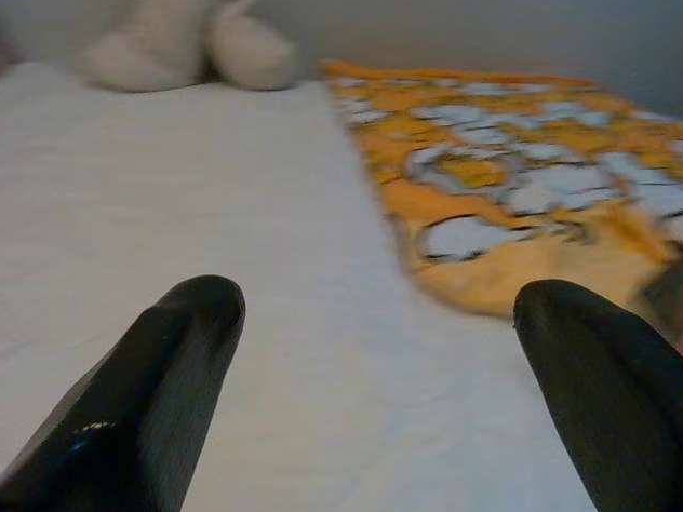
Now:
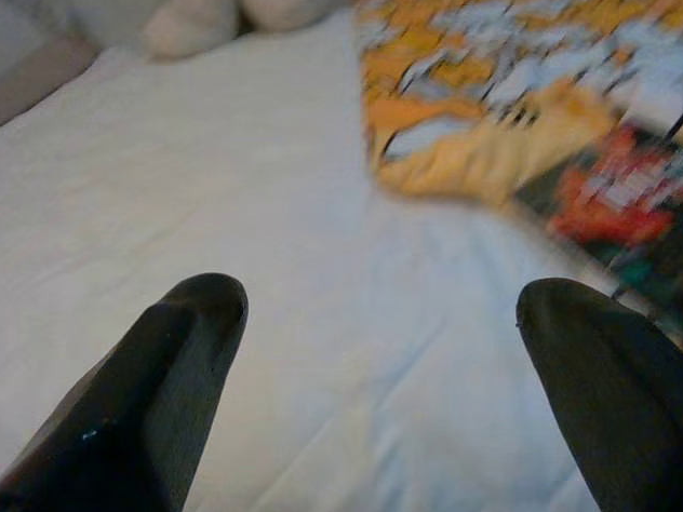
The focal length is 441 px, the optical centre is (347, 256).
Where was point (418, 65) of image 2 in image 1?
[419, 154]
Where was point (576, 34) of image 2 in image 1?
[564, 153]
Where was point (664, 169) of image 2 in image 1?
out of view
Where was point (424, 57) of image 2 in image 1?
[423, 147]
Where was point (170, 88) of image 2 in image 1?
[118, 122]
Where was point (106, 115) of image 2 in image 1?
[28, 138]
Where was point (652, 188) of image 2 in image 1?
out of view
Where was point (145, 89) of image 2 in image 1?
[83, 117]
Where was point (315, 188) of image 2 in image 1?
[342, 280]
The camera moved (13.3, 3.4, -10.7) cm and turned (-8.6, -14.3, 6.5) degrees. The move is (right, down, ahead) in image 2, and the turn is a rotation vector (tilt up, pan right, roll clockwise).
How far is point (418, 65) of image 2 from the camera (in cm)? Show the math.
Same point in image 1: (419, 154)
Lens distortion: small
With the camera's turn undone = (419, 154) rotated by (8.6, 14.3, -6.5) degrees = (528, 55)
Shift in x = 528 - 418 = 110 px
Pixels from centre = 528 - 347 = 181 px
Depth = (focal length * move right - pixels from centre * move ahead) / shift = (441 * 13.3 - 181 * (-10.7)) / 110 = (5865.3 - (-1936.7)) / 110 = 7802 / 110 = 70.9 cm
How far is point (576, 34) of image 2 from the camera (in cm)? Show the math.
Same point in image 1: (564, 153)
Lens distortion: small
With the camera's turn undone = (564, 153) rotated by (8.6, 14.3, -6.5) degrees = (721, 16)
Shift in x = 721 - 576 = 145 px
Pixels from centre = 721 - 347 = 374 px
Depth = (focal length * move right - pixels from centre * move ahead) / shift = (441 * 13.3 - 374 * (-10.7)) / 145 = (5865.3 - (-4001.8)) / 145 = 9867.1 / 145 = 68.0 cm
